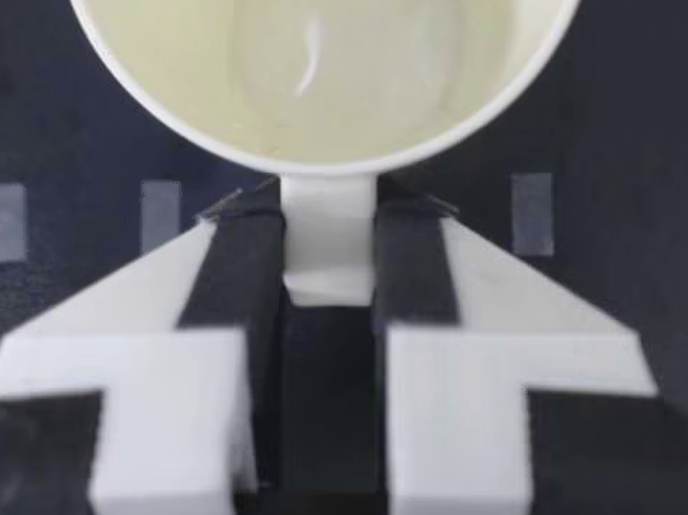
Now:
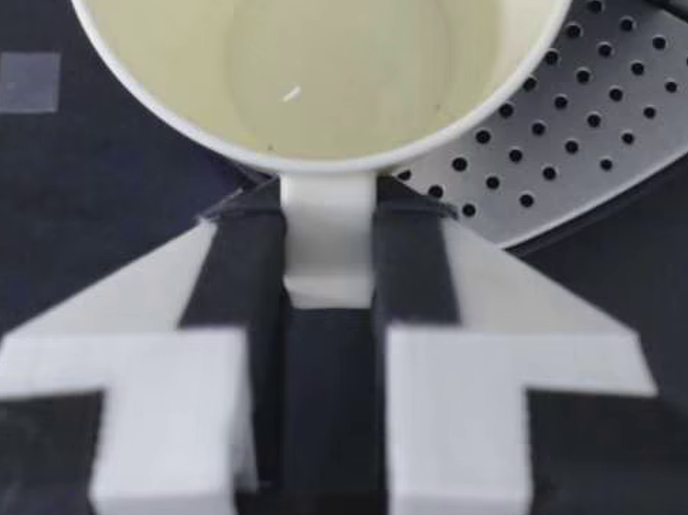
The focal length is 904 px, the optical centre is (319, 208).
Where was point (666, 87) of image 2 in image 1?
out of view
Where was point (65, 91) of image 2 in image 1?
out of view
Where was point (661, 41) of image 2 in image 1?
out of view
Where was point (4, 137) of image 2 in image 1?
out of view
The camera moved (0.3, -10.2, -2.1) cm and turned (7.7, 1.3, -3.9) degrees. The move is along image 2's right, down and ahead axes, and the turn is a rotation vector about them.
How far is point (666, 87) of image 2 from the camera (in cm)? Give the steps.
Match in image 1: out of view, so can't triangulate
Depth by eye: about 22.7 cm
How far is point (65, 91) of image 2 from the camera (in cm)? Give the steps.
Match in image 1: out of view, so can't triangulate
Depth by eye: about 27.0 cm
